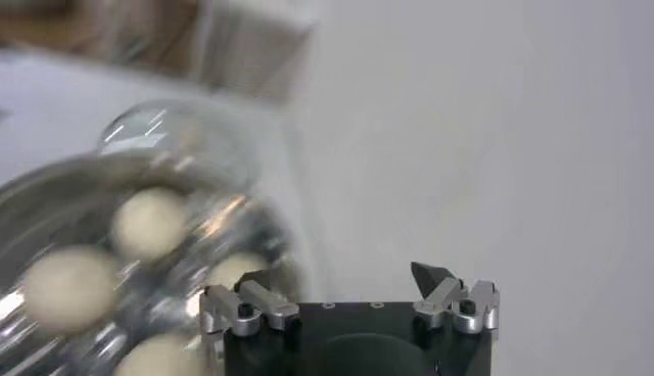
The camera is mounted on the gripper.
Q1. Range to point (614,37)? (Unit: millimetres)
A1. 265 millimetres.

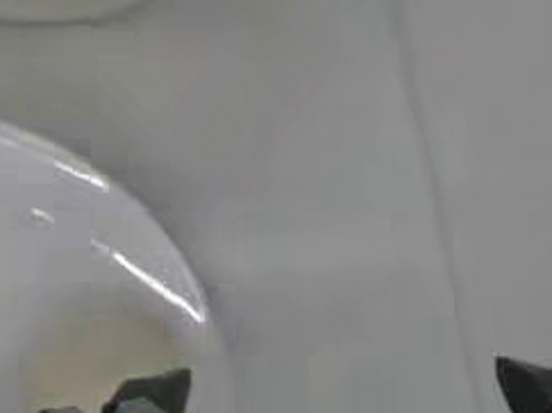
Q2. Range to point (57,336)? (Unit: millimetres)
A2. 390 millimetres.

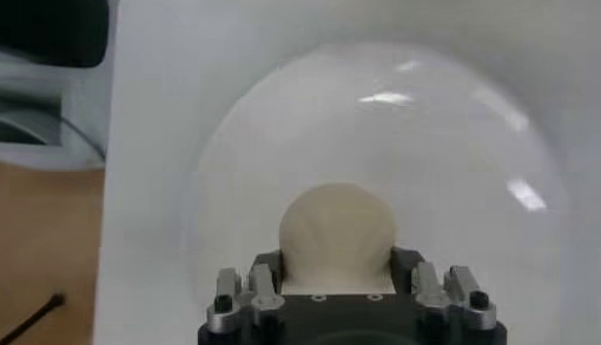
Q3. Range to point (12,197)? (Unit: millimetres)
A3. 1028 millimetres.

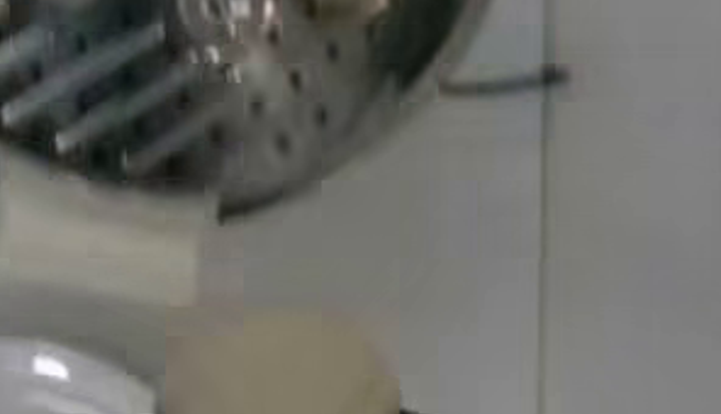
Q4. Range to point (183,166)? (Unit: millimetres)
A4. 367 millimetres.

